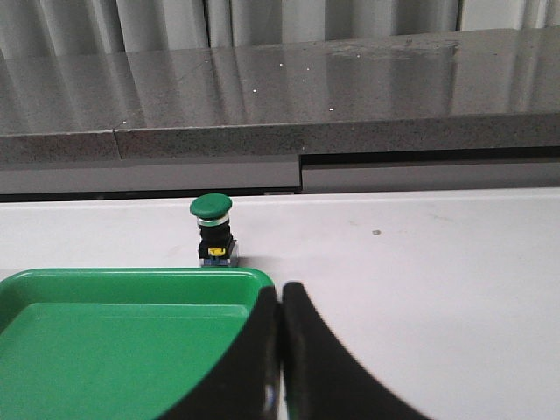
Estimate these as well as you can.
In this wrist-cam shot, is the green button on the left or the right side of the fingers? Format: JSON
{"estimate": "left"}
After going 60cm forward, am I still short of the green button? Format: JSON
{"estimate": false}
